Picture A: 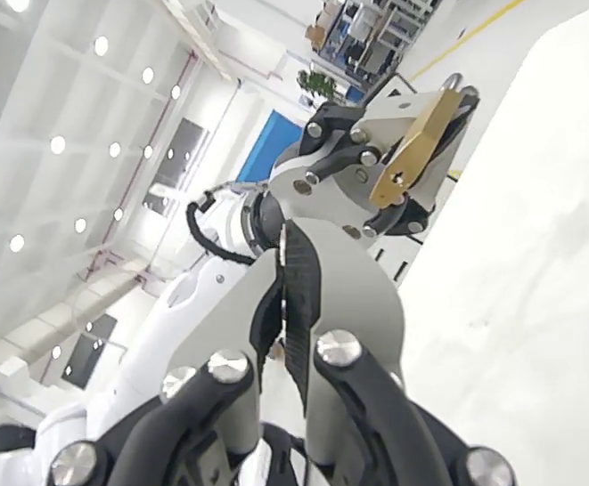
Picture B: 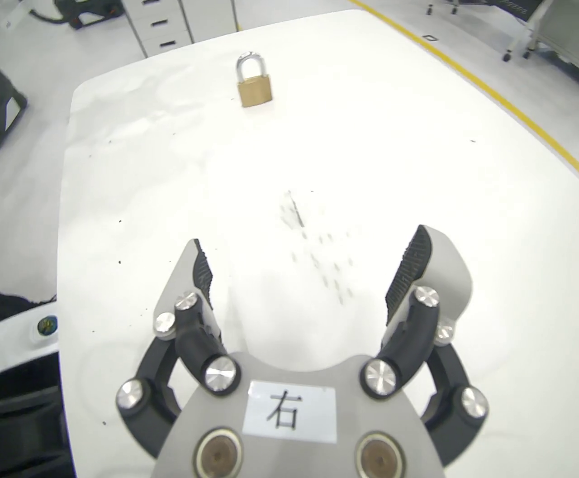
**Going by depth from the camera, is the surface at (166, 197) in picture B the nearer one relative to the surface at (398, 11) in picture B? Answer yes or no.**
yes

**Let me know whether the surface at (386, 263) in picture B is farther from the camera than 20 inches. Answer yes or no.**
no

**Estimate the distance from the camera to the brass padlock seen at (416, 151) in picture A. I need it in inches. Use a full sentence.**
The z-distance from the camera to the brass padlock seen at (416, 151) in picture A is 7.1 inches.

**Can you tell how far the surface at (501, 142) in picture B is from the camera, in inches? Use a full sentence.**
In camera coordinates, the surface at (501, 142) in picture B has a depth of 10.0 inches.

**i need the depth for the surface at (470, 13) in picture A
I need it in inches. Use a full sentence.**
The depth of the surface at (470, 13) in picture A is 169.3 inches.

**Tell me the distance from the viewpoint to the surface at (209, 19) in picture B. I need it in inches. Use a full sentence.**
From the lens, the surface at (209, 19) in picture B is about 57.0 inches away.

